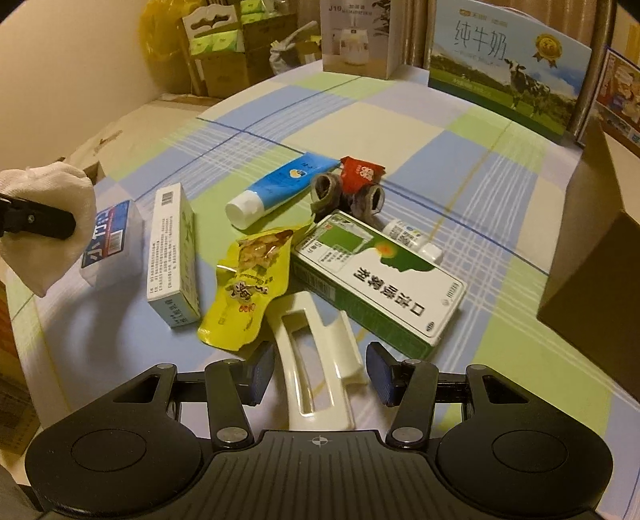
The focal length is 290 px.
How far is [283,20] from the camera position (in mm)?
929

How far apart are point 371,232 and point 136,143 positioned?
1.204 m

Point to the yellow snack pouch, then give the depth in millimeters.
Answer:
(248, 280), 190 millimeters

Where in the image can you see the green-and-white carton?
[384,276]

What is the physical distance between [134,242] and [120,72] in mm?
1566

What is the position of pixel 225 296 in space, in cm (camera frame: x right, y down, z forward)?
(-6.8, 1.4, 21.0)

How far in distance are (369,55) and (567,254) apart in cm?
48.2

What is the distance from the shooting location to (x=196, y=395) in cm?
8.7

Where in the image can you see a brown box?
(600, 280)

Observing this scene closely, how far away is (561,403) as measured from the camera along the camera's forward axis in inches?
5.93

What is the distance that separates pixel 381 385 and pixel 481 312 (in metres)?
0.139

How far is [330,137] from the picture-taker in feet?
1.134

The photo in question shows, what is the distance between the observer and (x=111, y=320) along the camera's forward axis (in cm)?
20.6

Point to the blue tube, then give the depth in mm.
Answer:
(276, 188), 259 mm

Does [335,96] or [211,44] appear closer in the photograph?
[335,96]

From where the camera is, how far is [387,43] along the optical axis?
405mm

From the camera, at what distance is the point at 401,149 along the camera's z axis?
1.071 ft

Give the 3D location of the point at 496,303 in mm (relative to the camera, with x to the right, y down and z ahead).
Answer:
(138, 21, 204)

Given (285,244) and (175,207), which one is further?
(175,207)

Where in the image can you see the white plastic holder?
[316,368]

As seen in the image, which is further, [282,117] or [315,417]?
[282,117]

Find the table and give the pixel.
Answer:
[500,168]

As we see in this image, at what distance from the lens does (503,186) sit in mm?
286
